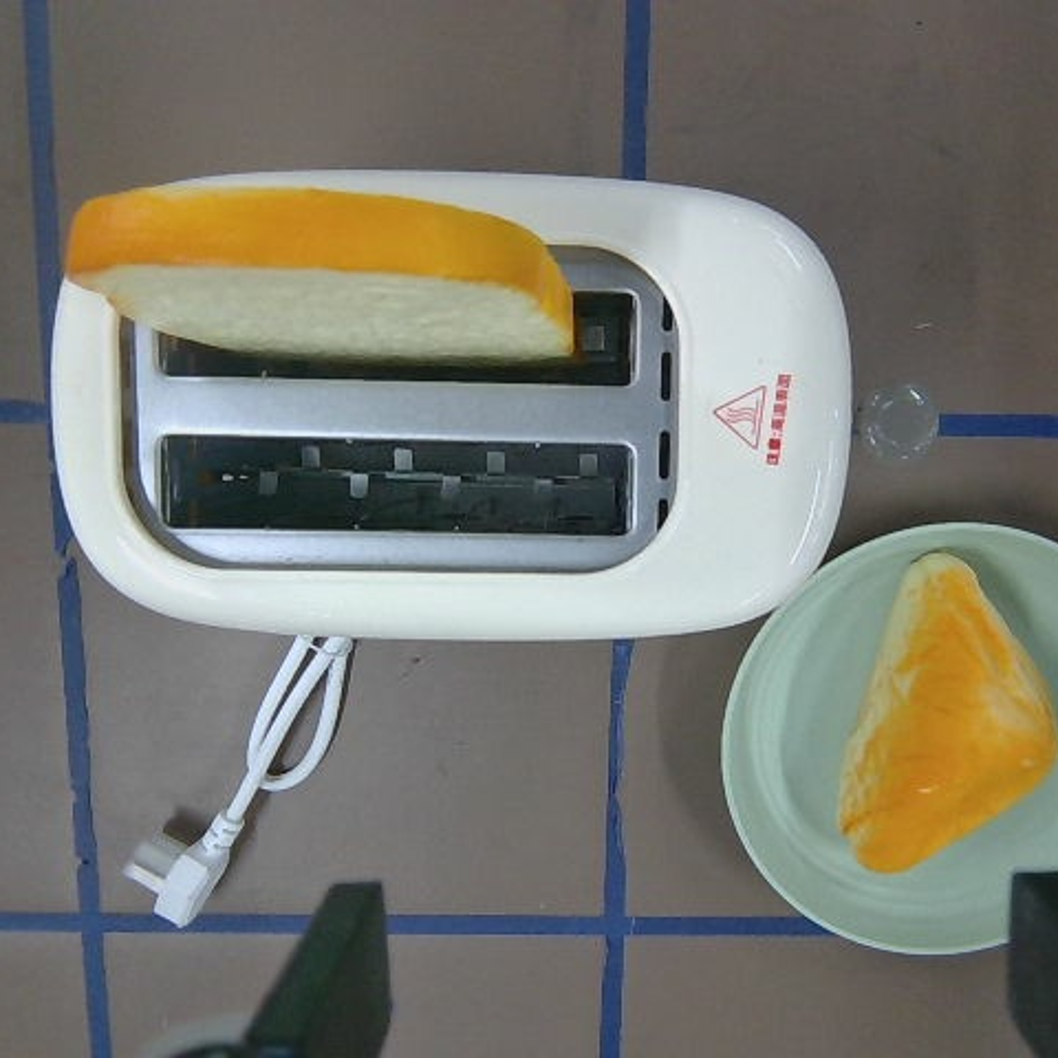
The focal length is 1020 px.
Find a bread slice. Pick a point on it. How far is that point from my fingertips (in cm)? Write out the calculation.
Where the fingertips would meet: at (692, 905), depth ~ 16.0 cm
Bread slice: at (955, 737), depth ~ 42.1 cm
Forward = object depth - fingertip depth = 42.1 - 16.0 = 26.1 cm
Right of the fingertips ~ 12.6 cm
Down from the fingertips ~ 2.9 cm
Straight-line distance = sqrt(forward**2 + right**2 + down**2) = sqrt(26.1**2 + 12.6**2 + 2.9**2) = 29.1 cm
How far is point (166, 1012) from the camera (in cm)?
48.6
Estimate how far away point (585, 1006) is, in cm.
49.1
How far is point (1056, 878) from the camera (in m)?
0.141
